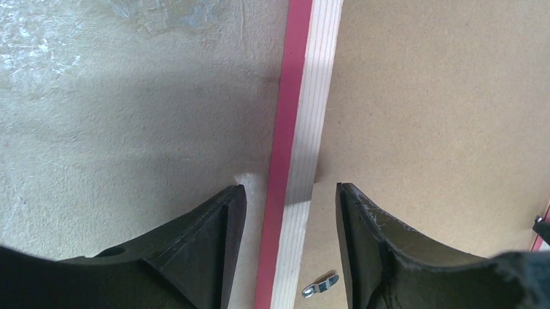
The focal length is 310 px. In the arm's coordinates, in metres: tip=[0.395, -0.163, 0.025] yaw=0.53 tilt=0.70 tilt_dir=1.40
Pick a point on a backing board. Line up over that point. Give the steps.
Backing board: at (460, 91)
Spot straight below the gripper: (290, 190)
Gap right in the picture ≈ 0.123 m
Gap up in the picture ≈ 0.037 m
Picture right, in the arm's axes = (cos(yaw), sin(yaw)) = (cos(0.53), sin(0.53)) = (0.863, 0.506)
Picture up, in the arm's axes = (-sin(yaw), cos(yaw)) = (-0.506, 0.863)
Move = gap right × picture right + gap up × picture up = 0.123 × (0.863, 0.506) + 0.037 × (-0.506, 0.863) = (0.087, 0.094) m
Goal = tip + move = (0.395, -0.163) + (0.087, 0.094) = (0.482, -0.069) m
Distance to move = √(0.087² + 0.094²) = 0.128 m
Lined up before moving (within 0.02 m)? 0.128 ≥ 0.02, so no
